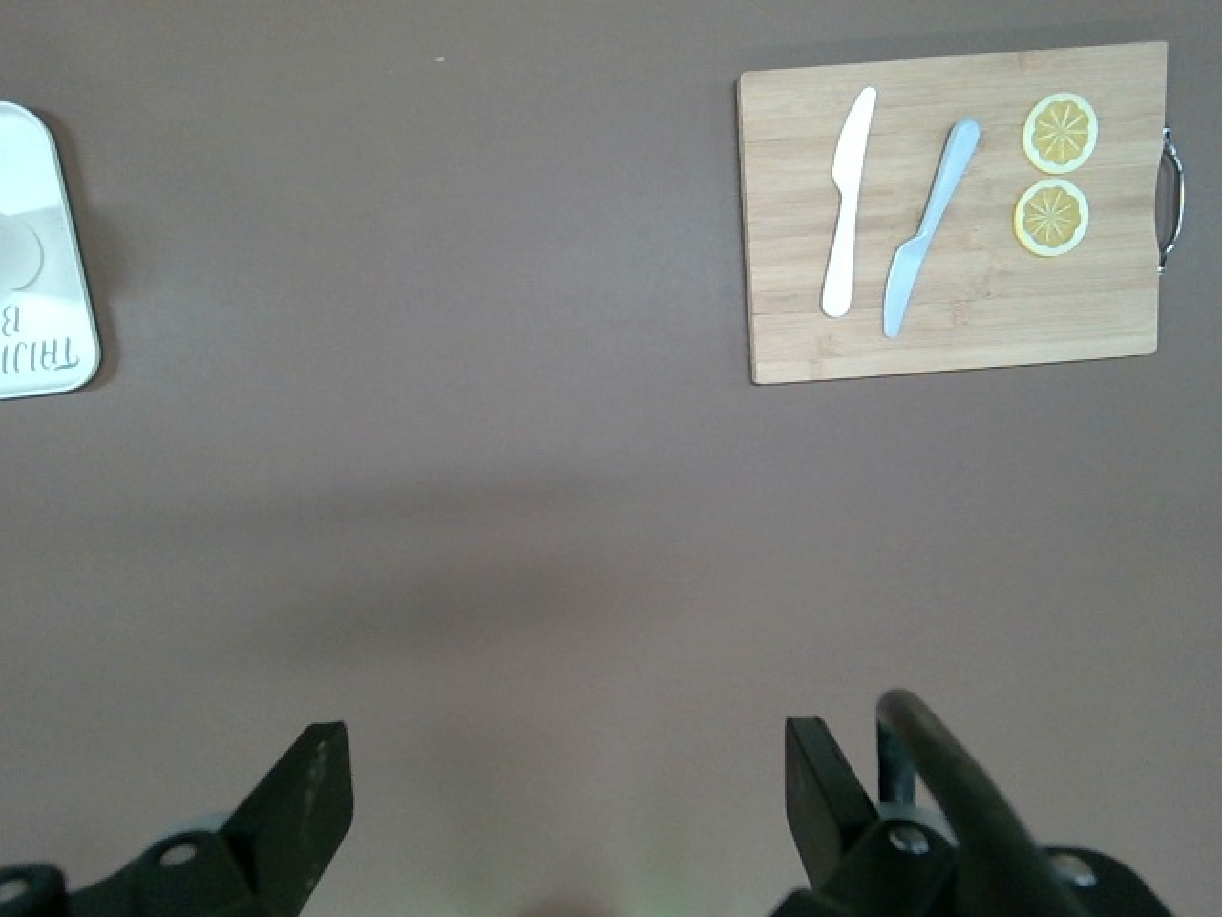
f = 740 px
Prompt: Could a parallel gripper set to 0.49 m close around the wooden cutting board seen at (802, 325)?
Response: yes

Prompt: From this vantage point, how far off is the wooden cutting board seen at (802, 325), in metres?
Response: 0.586 m

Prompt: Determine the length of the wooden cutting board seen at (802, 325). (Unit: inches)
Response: 14.0 in

